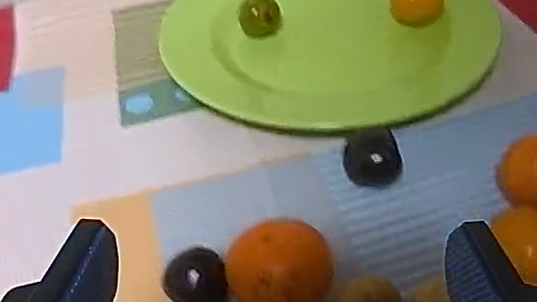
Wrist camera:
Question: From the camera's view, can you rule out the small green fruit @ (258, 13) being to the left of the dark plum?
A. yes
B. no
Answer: B.

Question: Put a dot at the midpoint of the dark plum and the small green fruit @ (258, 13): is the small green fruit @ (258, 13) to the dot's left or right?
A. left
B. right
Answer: A.

